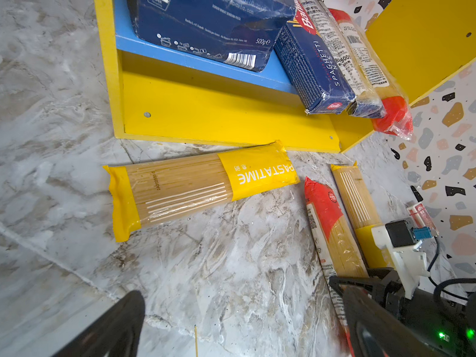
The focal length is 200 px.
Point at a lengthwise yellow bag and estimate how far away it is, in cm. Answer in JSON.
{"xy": [160, 191], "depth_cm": 25.7}
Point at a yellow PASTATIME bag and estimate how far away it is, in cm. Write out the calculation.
Pixel: (259, 169)
Edges: (253, 147), (265, 191)
Size in the image = √((265 − 253)² + (191 − 147)²) = 46 px
True size ≈ 7.6 cm
Distance from the camera = focal length × true size ÷ size in the image = 200 × 7.6 ÷ 46 = 33.0 cm
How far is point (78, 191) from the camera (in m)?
0.242
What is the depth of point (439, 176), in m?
0.622
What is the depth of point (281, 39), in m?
0.269
